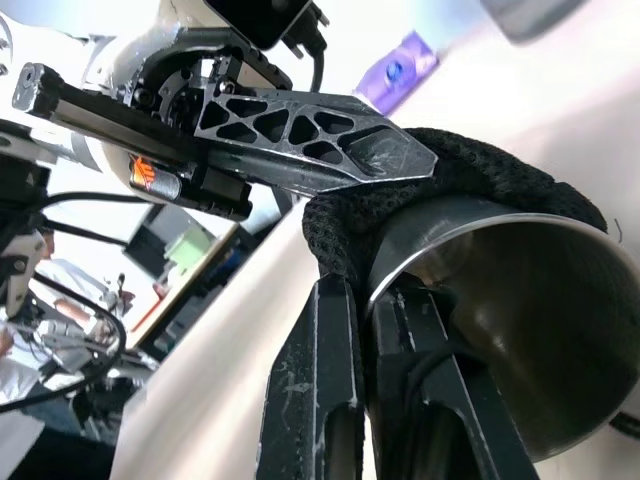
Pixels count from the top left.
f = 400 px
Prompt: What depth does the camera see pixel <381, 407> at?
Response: 6.1 centimetres

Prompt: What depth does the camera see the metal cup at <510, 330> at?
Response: 11.6 centimetres

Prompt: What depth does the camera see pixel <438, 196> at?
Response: 8.5 centimetres

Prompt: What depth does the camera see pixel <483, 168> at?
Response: 8.3 centimetres

